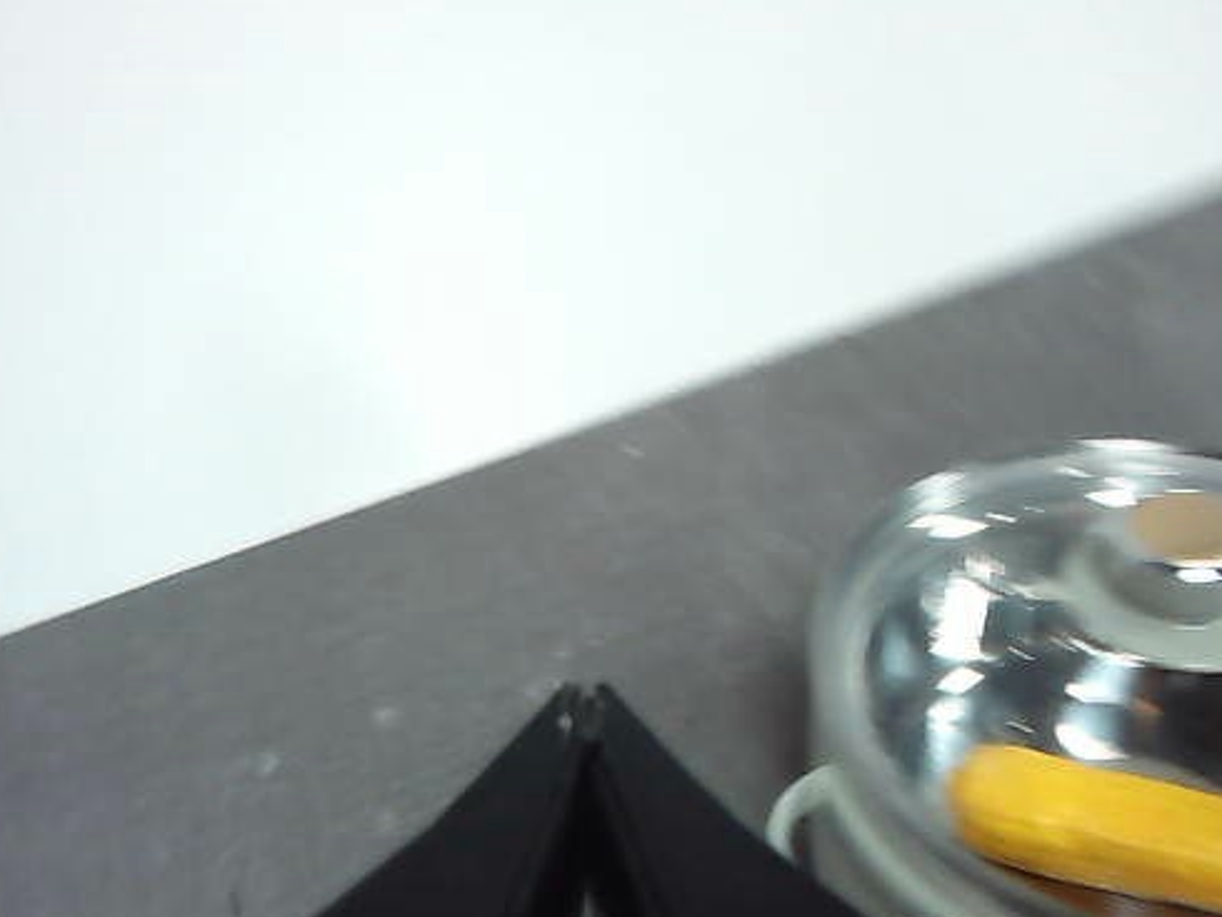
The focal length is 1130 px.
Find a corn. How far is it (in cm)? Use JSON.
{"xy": [1155, 838], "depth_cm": 39.6}
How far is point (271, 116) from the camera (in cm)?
62.0
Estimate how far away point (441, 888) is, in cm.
8.5
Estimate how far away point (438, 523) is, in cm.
74.9
